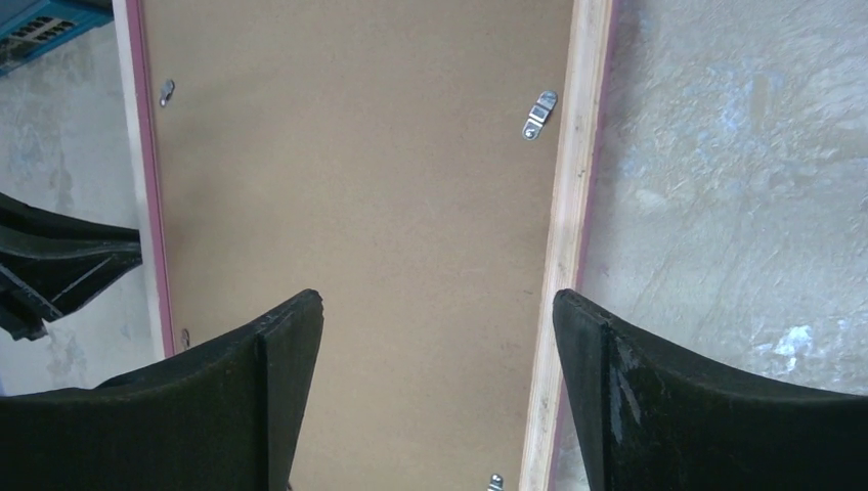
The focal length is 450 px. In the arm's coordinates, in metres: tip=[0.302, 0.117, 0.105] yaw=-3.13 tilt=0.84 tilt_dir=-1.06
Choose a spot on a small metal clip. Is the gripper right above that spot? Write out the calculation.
Small metal clip: pixel (547, 101)
Spot straight below the gripper: (524, 253)
Gap right in the picture: about 0.010 m
Gap up in the picture: about 0.075 m
Picture right, in the arm's axes = (cos(yaw), sin(yaw)) = (cos(-3.13), sin(-3.13)) = (-1.000, -0.012)
Picture up, in the arm's axes = (-sin(yaw), cos(yaw)) = (0.012, -1.000)
Move = gap right * picture right + gap up * picture up = 0.010 * (-1.000, -0.012) + 0.075 * (0.012, -1.000) = (-0.009, -0.075) m
New position = tip + move = (0.302, 0.117) + (-0.009, -0.075) = (0.293, 0.042) m
Length of the move = sqrt((-0.009)^2 + (-0.075)^2) = 0.076 m
Lined up (within 0.02 m)? 0.076 >= 0.02, so no
